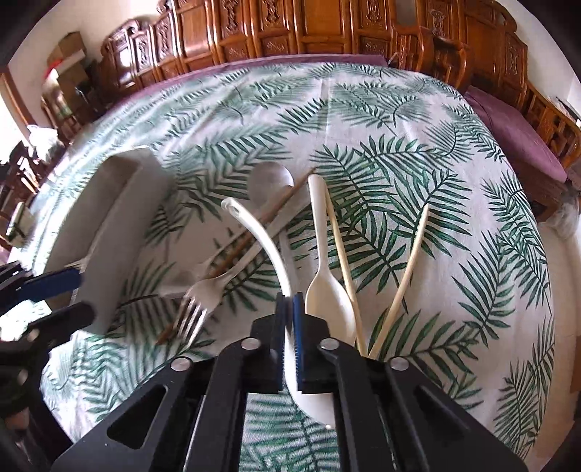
Q: The surface at <303, 414> — depth? Tell me briefly.
A: Estimated at 11.5 centimetres.
Q: The surface at <124, 338> — depth? Tell me briefly.
A: Estimated at 15.1 centimetres.
Q: The surface at <234, 168> — depth? Tell me briefly.
A: Estimated at 22.9 centimetres.
